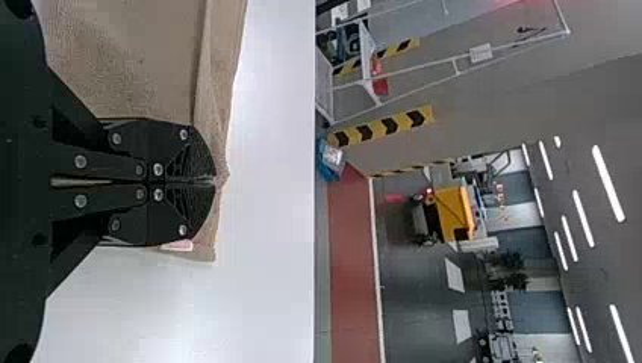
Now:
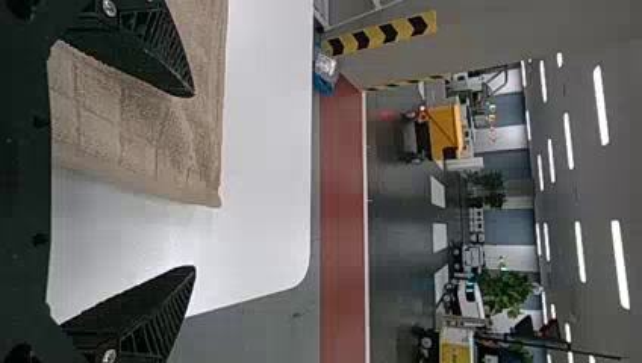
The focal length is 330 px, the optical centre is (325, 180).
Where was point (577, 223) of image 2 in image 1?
[613, 307]
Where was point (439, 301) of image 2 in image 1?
out of view
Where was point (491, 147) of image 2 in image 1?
[504, 226]
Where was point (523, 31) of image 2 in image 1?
[514, 119]
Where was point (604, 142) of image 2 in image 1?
[620, 219]
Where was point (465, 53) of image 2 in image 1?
[463, 140]
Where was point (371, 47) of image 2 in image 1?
[374, 138]
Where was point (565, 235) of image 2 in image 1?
[603, 321]
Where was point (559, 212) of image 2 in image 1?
[590, 295]
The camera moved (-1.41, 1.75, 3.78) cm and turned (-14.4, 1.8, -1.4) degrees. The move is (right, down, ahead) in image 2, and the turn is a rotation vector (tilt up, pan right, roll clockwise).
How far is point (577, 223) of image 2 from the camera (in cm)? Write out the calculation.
Match in image 1: (613, 307)
Lens distortion: small
Without the rotation = (613, 307) rotated by (14.4, -1.8, 1.4) degrees = (576, 223)
Parallax in x = 576 − 577 = -1 px, too small to triangulate
Depth ≈ 692.8 cm
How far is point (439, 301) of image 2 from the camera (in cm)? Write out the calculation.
Match in image 1: out of view, so can't triangulate
Depth ≈ 639.6 cm
